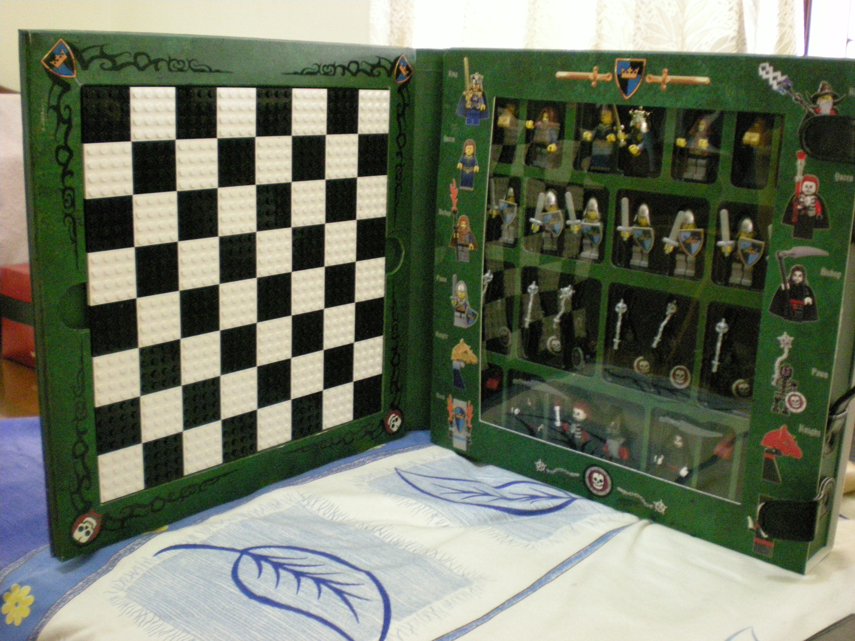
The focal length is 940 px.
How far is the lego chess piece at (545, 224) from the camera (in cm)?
68.2
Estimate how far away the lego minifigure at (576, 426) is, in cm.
69.3
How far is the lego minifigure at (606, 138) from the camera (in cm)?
64.0
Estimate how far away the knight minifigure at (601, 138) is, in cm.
64.0
